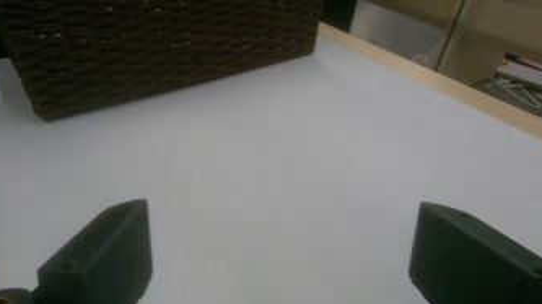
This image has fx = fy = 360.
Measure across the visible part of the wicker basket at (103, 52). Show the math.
Actual size ≈ 32.5 cm
Edge pixels: (12, 60), (287, 60)
Size in the image = 287 - 12 = 275 px
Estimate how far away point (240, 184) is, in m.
0.307
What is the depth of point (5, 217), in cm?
27.4
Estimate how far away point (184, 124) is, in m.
0.375
